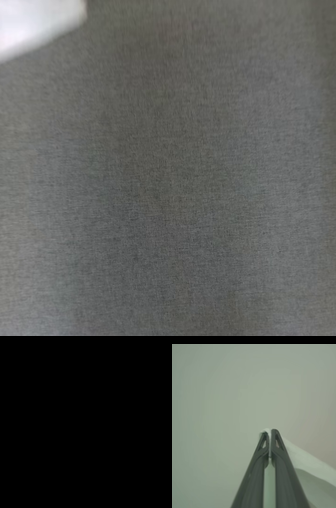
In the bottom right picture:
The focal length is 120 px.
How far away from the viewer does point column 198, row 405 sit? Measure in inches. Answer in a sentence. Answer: That's 13.7 inches.
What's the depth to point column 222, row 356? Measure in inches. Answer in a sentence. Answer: Point column 222, row 356 sits about 13.6 inches away.
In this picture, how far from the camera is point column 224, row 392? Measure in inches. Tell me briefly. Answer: Around 13.8 inches.
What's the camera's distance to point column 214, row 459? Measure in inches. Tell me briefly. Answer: About 13.5 inches from the camera.
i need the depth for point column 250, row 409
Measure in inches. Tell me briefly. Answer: 14.2 inches from the camera.
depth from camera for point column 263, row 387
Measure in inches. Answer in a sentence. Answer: Point column 263, row 387 sits about 14.2 inches away.
